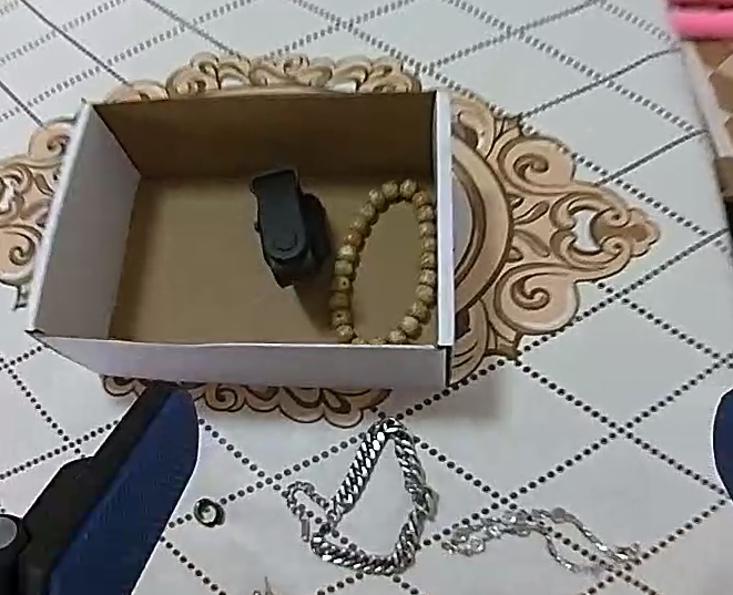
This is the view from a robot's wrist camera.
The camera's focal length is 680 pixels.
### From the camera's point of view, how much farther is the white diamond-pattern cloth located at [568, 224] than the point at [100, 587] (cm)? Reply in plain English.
25.4 centimeters behind.

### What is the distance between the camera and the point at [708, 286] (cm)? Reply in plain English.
The depth is 31.6 centimeters.

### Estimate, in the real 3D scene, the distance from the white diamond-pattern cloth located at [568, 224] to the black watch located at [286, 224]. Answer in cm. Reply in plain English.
About 14.4 centimeters apart.

